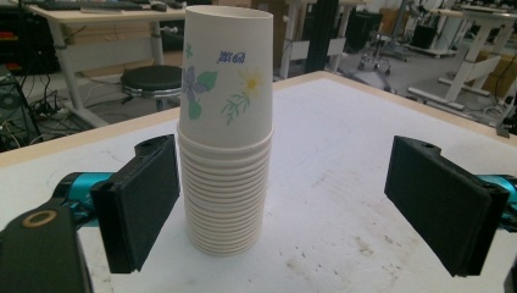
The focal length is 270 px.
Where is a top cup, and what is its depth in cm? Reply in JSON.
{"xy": [227, 103], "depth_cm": 16.0}
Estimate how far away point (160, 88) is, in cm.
109.4
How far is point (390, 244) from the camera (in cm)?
25.8
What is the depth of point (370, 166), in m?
0.367
